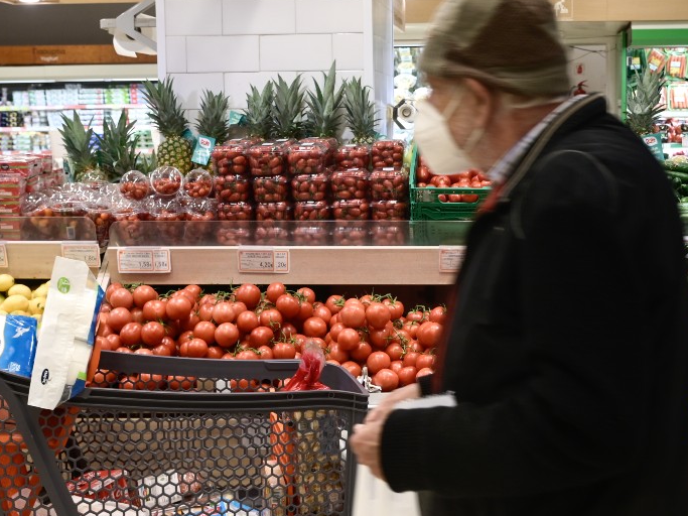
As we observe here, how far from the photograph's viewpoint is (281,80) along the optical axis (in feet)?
15.3

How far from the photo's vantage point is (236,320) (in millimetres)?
3335

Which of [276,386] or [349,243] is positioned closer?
[276,386]

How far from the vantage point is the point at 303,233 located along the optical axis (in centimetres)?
355

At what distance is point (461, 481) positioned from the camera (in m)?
1.28

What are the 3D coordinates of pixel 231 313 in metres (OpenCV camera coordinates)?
(-0.35, 0.17, 3.32)

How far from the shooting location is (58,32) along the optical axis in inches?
557

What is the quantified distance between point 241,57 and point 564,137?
13.5 ft

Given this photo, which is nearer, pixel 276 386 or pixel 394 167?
pixel 276 386

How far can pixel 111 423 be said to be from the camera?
7.74 ft

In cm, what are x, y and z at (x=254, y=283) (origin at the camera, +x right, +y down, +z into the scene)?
(-29, 8, 353)

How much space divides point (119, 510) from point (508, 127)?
1.39 m

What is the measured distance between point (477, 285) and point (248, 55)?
410cm

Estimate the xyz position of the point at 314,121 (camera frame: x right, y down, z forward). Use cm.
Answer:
(-12, -59, 462)

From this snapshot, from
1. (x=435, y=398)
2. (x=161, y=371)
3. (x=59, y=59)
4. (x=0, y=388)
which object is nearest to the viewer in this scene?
(x=435, y=398)

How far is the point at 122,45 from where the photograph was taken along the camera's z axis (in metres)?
6.59

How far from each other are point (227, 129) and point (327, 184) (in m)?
0.82

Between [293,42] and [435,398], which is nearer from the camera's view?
[435,398]

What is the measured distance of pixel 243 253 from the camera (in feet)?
11.4

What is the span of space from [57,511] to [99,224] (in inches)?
73.5

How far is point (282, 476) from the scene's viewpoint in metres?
2.40

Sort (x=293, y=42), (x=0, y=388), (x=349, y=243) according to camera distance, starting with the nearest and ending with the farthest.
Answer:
(x=0, y=388) → (x=349, y=243) → (x=293, y=42)

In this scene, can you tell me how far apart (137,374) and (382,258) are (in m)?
0.91
